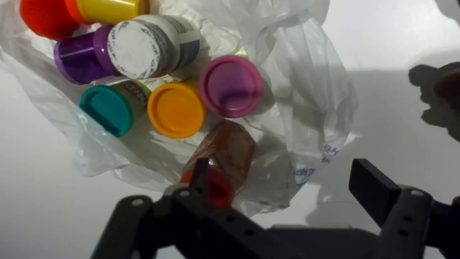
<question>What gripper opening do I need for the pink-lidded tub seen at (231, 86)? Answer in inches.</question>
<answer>2.0 inches</answer>
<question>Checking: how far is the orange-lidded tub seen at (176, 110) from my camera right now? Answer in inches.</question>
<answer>9.2 inches</answer>
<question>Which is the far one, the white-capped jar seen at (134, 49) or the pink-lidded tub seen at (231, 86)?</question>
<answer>the pink-lidded tub</answer>
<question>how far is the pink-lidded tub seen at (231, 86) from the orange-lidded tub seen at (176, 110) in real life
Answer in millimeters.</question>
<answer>55 millimeters</answer>
